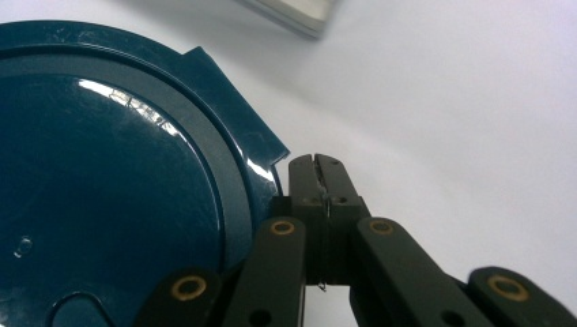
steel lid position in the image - no steel lid in view
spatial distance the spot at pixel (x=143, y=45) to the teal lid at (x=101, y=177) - 50 mm
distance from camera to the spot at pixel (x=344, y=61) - 191 mm
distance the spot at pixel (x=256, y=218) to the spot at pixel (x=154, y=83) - 61 mm
